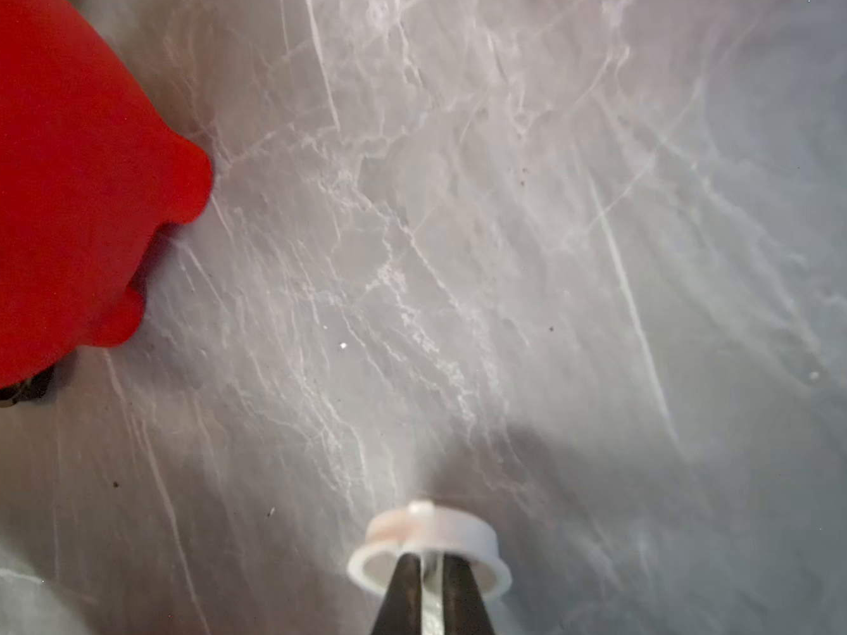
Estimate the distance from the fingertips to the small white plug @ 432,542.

0.7 cm

